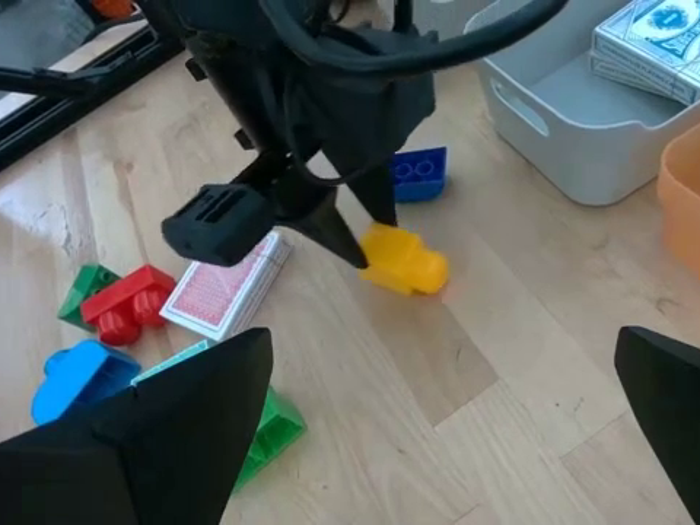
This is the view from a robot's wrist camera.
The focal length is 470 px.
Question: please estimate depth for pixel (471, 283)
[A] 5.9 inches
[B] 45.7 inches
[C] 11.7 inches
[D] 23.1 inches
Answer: C

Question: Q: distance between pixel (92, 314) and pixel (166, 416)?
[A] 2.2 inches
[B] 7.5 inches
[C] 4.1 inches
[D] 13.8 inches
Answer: D

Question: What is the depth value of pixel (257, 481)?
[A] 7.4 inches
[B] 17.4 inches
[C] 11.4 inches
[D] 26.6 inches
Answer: C

